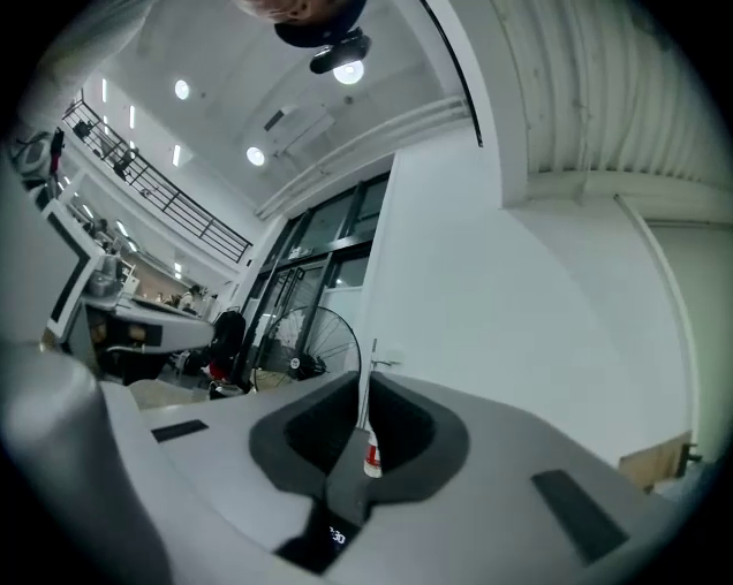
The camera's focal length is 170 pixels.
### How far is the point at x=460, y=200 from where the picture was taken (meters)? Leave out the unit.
1.31

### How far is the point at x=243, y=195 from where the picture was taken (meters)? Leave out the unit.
4.38

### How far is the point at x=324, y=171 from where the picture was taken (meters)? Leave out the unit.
3.37

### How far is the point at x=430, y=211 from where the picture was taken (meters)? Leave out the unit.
1.44

